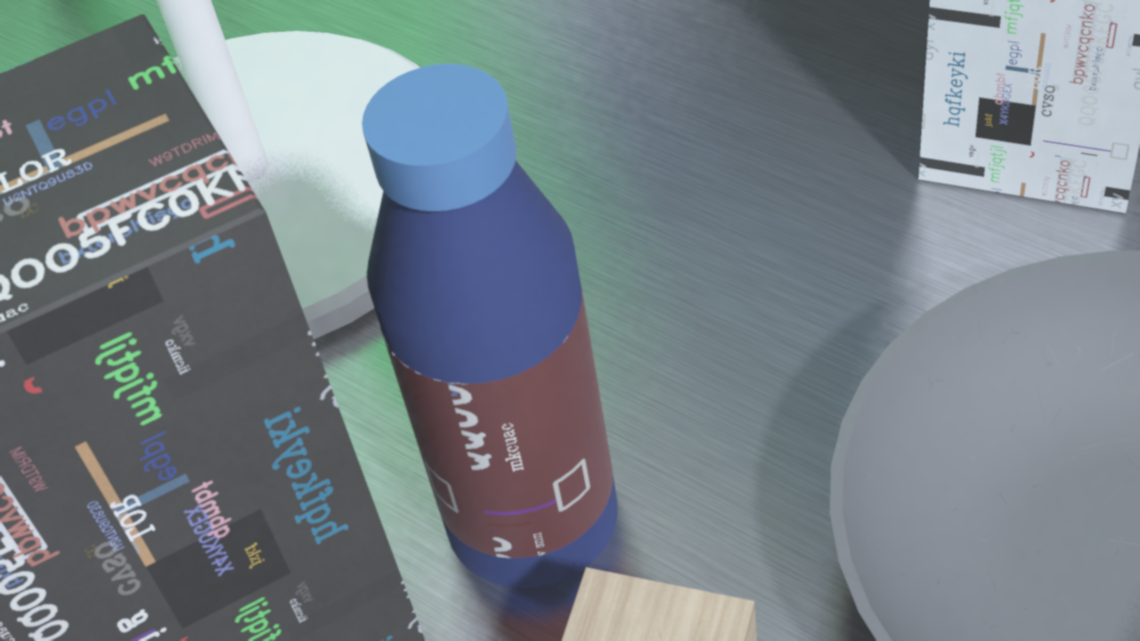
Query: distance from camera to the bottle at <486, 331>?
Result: 35.3cm.
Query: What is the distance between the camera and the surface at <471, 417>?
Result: 37.5cm.
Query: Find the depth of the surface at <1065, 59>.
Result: 45.4cm.
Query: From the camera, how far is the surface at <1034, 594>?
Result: 40.9cm.
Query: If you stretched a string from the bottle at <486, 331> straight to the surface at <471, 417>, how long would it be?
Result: 3.0cm.
